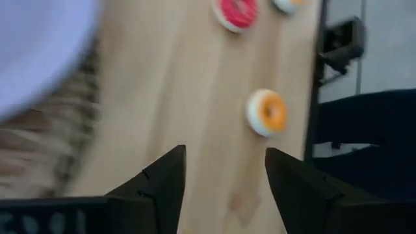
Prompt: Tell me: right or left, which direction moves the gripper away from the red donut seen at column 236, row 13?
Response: left

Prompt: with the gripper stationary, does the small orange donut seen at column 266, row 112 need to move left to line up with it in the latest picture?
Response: yes

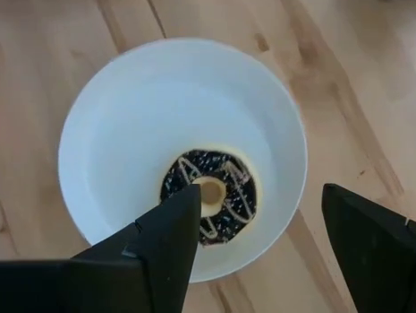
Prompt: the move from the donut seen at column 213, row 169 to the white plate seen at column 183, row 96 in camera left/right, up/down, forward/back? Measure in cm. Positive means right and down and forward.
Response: -2.9, -6.1, 3.7

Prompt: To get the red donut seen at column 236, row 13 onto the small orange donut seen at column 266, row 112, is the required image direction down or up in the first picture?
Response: down

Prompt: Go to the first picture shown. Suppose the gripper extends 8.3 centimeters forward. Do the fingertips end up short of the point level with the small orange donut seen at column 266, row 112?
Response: yes

